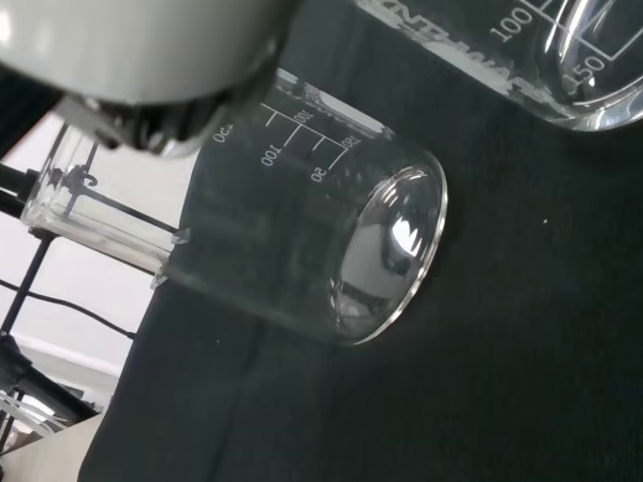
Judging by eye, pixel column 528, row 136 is 7.3 in from the camera.
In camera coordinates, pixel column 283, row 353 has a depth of 10.4 in.
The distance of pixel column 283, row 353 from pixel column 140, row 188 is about 3.8 in.
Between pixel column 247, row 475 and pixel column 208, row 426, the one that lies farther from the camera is pixel column 208, row 426.
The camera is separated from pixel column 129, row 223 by 7.5 in.
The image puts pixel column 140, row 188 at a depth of 7.5 in.
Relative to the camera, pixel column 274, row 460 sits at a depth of 9.3 in.
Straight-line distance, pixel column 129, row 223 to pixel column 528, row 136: 4.0 in.
